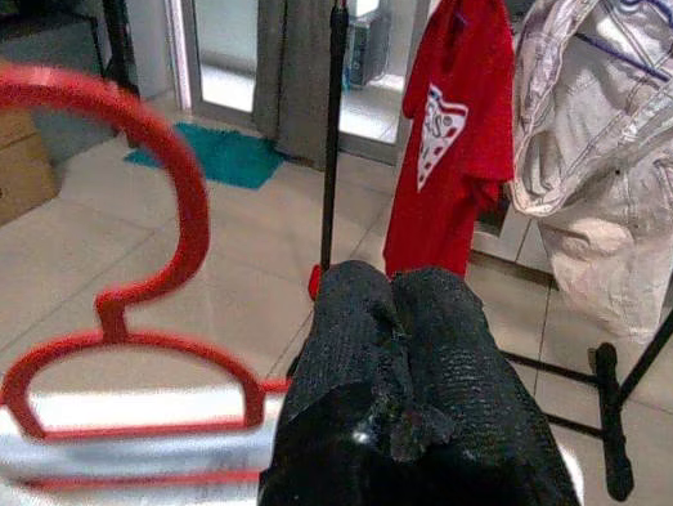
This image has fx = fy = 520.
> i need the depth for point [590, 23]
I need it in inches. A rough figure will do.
about 27 inches
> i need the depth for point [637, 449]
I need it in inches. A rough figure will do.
about 39 inches
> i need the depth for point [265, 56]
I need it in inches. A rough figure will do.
about 59 inches
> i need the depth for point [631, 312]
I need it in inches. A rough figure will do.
about 31 inches
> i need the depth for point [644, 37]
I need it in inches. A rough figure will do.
about 26 inches
